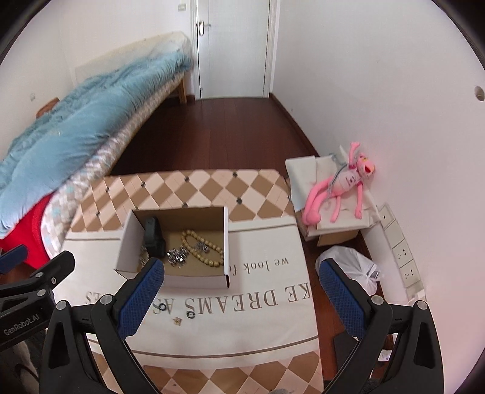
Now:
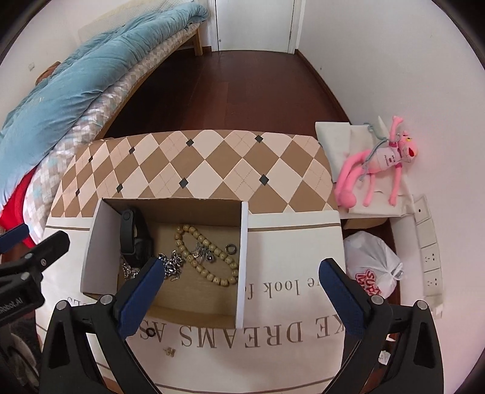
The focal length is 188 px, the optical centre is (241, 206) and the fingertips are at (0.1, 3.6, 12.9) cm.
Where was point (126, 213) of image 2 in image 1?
[150, 219]
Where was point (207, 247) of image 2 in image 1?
[203, 243]
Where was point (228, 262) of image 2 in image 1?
[218, 250]
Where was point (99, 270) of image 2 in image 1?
[127, 259]
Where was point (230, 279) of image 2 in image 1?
[220, 261]
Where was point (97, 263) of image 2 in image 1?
[128, 255]
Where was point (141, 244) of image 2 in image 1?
[157, 244]
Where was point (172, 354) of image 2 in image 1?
[179, 323]
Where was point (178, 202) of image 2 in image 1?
[186, 210]
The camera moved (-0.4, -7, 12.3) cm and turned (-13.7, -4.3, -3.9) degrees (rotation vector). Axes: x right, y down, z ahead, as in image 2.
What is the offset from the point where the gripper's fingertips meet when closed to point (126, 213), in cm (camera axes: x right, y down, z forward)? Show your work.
Match in image 1: (150, 219)
Lens distortion: noticeable, but triangulation still works here
Corrected for the turn = (150, 219) rotated by (13.7, 4.3, 3.9) degrees = (166, 168)
Shift in y = 168 − 213 = -45 px
Pixels from centre = 168 − 206 = -38 px
Depth = (focal length × move down − pixels from centre × move ahead) / shift = (188 × (-7) − (-38) × 12.3) / (-45) = (-1316 − (-467.4)) / (-45) = -848.6 / (-45) = 18.9 cm
Right of the camera ≈ -13.4 cm
Down from the camera ≈ 0.9 cm
Offset = (right, down, depth) − fingertips = (-13.4, 0.9, 18.9) − (0.1, 3.6, 12.9) = (-13.5, -2.7, 6.0) cm
Between the fingers? no
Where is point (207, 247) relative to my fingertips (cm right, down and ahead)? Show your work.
Match in image 1: (203, 243)
Lens distortion: small
Corrected for the turn = (203, 243) rotated by (13.7, 4.3, 3.9) degrees = (217, 195)
Shift in y = 195 − 247 = -52 px
Pixels from centre = 195 − 206 = -11 px
Depth = (focal length × move down − pixels from centre × move ahead) / shift = (188 × (-7) − (-11) × 12.3) / (-52) = (-1316 − (-135.3)) / (-52) = -1180.7 / (-52) = 22.7 cm
Right of the camera ≈ -4.2 cm
Down from the camera ≈ 5.2 cm
Offset = (right, down, depth) − fingertips = (-4.2, 5.2, 22.7) − (0.1, 3.6, 12.9) = (-4.3, 1.6, 9.8) cm
Between the fingers? no
